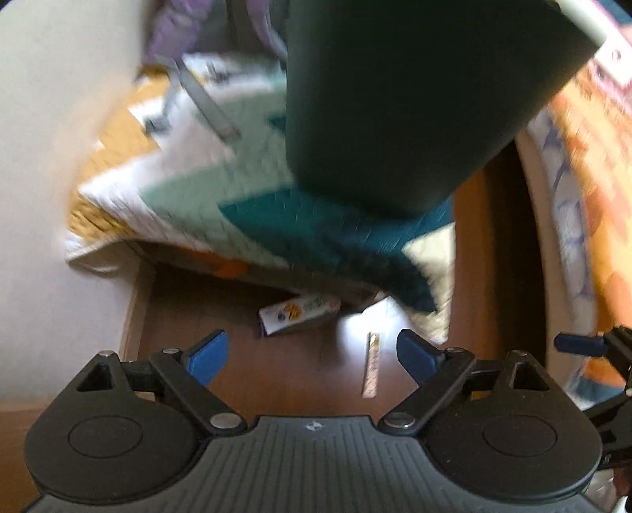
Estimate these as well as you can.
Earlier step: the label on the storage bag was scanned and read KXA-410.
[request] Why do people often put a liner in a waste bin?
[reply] A liner keeps the bin clean and makes the rubbish easier to take out.
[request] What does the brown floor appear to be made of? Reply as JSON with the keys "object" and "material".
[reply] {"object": "floor", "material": "wood or wood-look laminate"}
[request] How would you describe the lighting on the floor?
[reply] Dim, with a bright reflected glare
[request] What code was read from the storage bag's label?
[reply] The code read from the storage bag's label was KXA-410.
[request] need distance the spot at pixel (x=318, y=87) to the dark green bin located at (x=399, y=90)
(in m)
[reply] 0.063
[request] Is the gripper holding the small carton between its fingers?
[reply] No, the small carton is not between the gripper's fingers.
